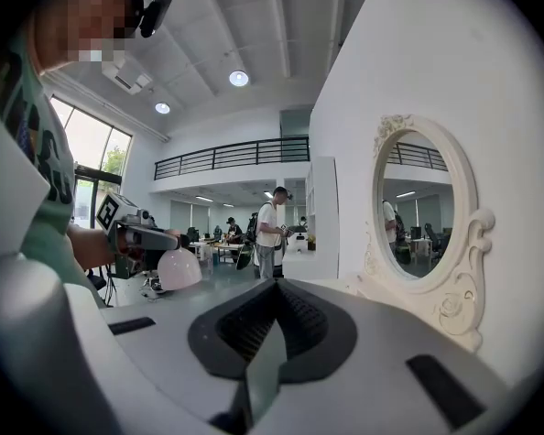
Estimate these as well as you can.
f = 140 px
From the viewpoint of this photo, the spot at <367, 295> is 0.5m away.
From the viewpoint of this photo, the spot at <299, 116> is 3.4m away.
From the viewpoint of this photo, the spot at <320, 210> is 1.3m away.
